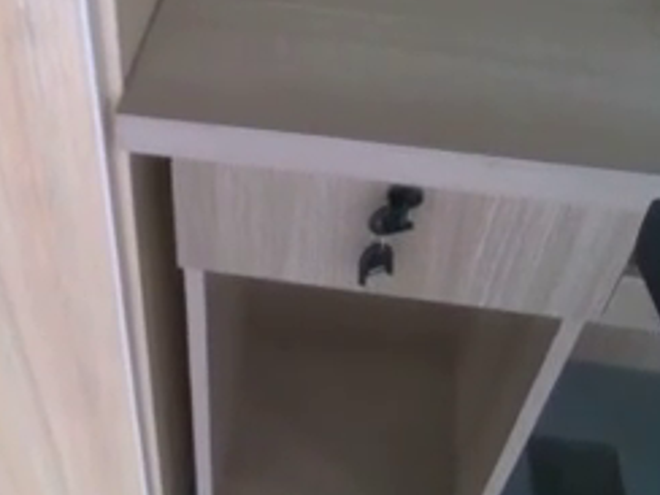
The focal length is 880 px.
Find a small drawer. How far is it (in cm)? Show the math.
Position in the image: (499, 255)
Edges: (176, 215), (619, 267)
Apparent size = sqrt((619 - 176)**2 + (267 - 215)**2) = 446 px
True size ~ 28.5 cm
Depth = focal length * true size / apparent size = 880 * 28.5 / 446 = 56.2 cm
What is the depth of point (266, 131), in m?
0.503
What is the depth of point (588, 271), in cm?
56.4
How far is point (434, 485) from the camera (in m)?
0.983
